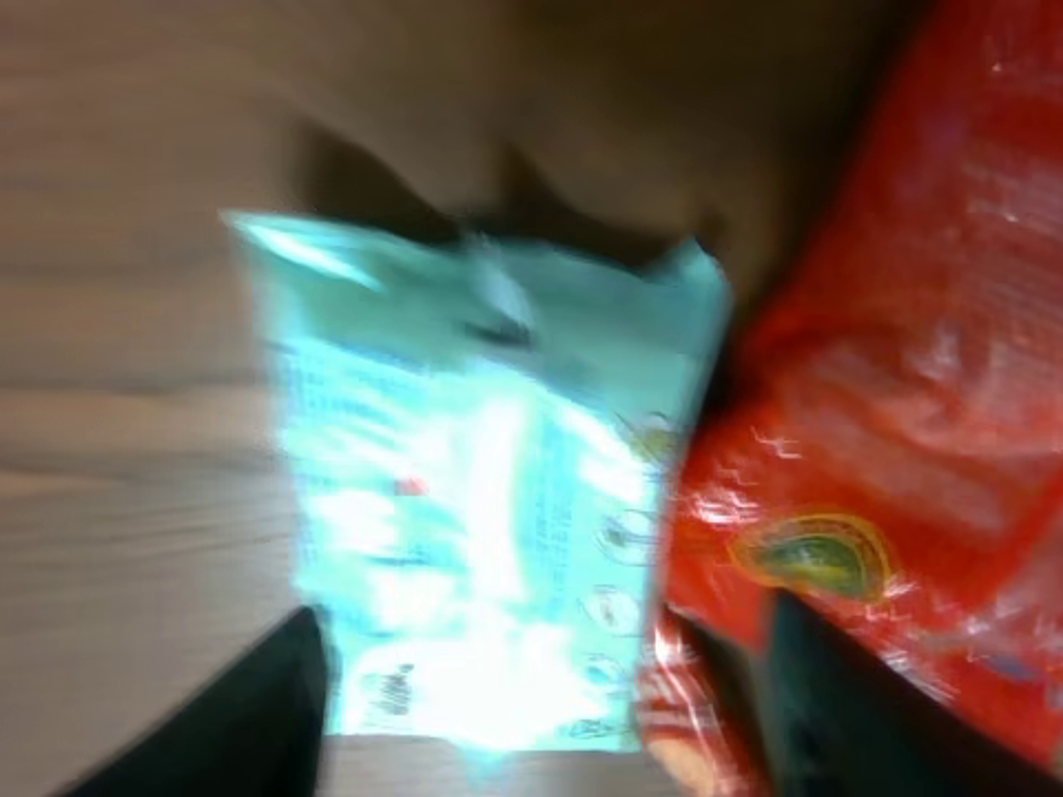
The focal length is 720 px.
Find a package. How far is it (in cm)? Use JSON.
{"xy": [696, 733], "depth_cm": 18.6}
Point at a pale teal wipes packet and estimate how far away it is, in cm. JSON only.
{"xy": [494, 364], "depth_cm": 11.3}
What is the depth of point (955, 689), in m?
0.141
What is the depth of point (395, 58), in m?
0.127
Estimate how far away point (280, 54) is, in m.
0.127
